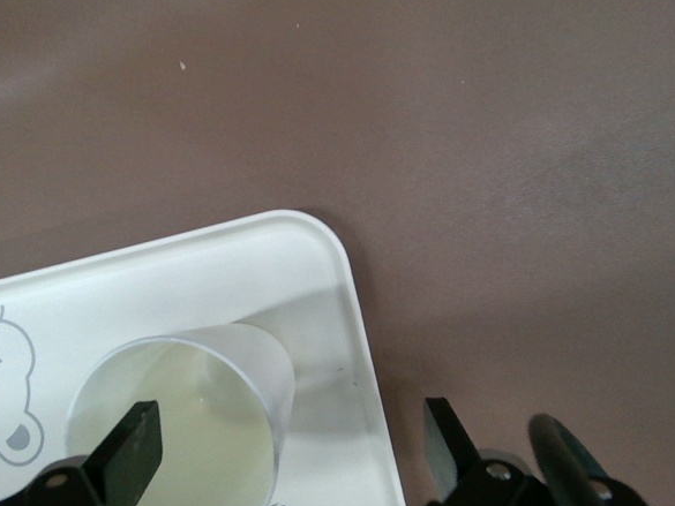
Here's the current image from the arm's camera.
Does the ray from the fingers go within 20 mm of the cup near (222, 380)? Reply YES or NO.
NO
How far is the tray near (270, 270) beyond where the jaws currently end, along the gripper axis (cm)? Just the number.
6.9
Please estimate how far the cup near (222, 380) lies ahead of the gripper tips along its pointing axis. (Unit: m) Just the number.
0.063
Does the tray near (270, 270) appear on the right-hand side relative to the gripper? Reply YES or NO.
NO
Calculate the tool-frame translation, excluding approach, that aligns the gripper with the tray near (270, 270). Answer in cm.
1.4 to the left, 3.9 up
